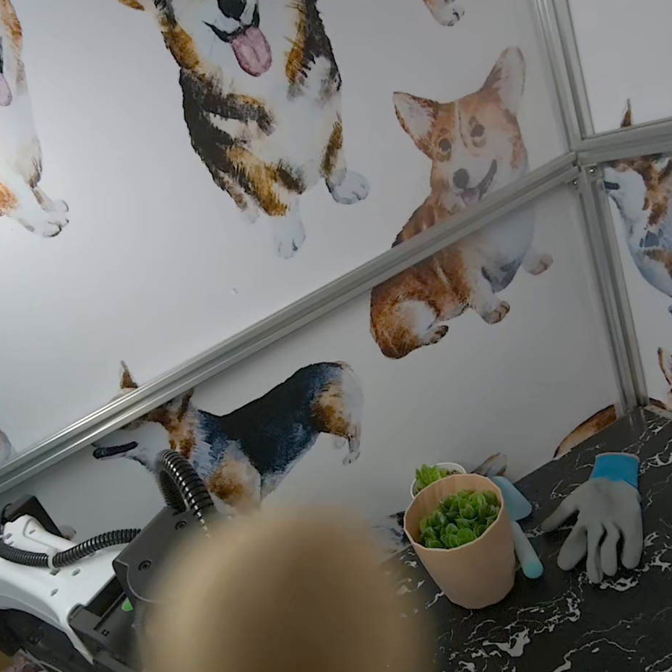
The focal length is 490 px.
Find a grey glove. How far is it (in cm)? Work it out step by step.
Position in the image: (604, 503)
Edges: (578, 487), (617, 568)
Span in the image = √((617 - 578)² + (568 - 487)²) = 90 px
Physical span ≈ 12.7 cm
Distance = focal length × physical span / span in the image = 490 × 12.7 / 90 = 69.1 cm
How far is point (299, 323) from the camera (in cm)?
69.0
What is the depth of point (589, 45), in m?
0.655
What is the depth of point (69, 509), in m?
0.703
